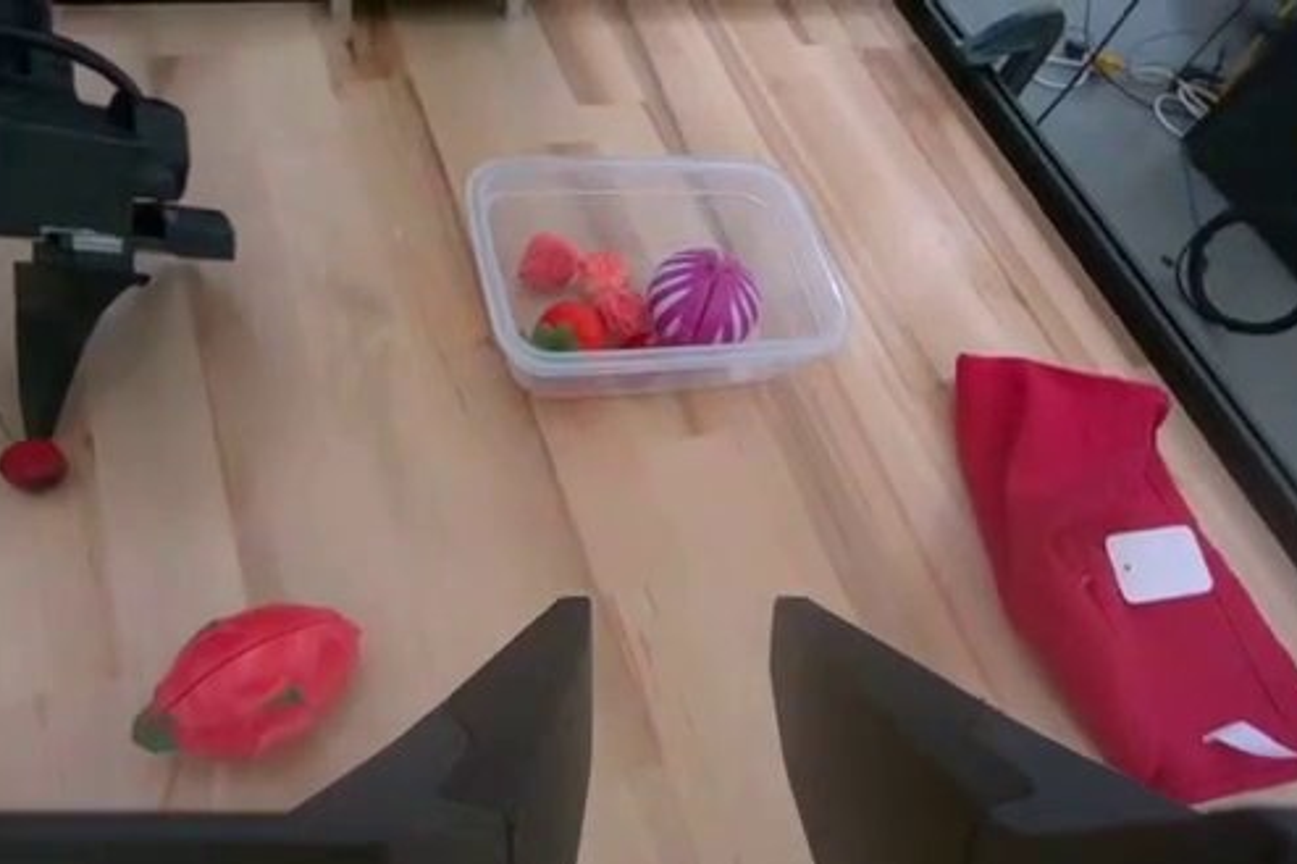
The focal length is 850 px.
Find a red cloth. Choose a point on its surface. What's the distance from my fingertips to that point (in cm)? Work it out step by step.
Where the fingertips would meet: at (693, 624), depth ≈ 10.9 cm
Red cloth: at (1172, 668), depth ≈ 40.2 cm
Ahead = object depth - fingertip depth = 40.2 - 10.9 = 29.3 cm
Right of the fingertips ≈ 25.7 cm
Down from the fingertips ≈ 7.1 cm
Distance = √(ahead² + right² + down²) = √(29.3² + 25.7² + 7.1²) = 39.6 cm
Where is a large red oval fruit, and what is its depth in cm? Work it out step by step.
Location: (255, 681)
Edge pixels: (197, 634), (297, 735)
Apparent span = √((297 - 197)² + (735 - 634)²) = 142 px
Physical span ≈ 4.8 cm
Distance from the camera = focal length × physical span / apparent span = 850 × 4.8 / 142 = 28.7 cm
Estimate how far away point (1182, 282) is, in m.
1.944
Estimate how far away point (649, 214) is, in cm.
48.0
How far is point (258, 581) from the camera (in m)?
0.339
